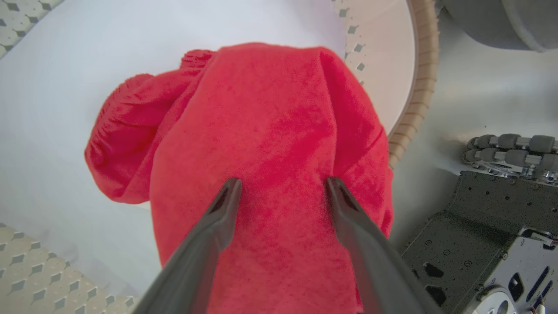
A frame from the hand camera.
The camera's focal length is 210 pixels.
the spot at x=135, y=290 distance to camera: 198 mm.
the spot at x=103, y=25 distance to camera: 149 mm.
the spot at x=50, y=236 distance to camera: 163 mm.
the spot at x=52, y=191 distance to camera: 157 mm.
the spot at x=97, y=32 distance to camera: 149 mm.
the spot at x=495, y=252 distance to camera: 339 mm.
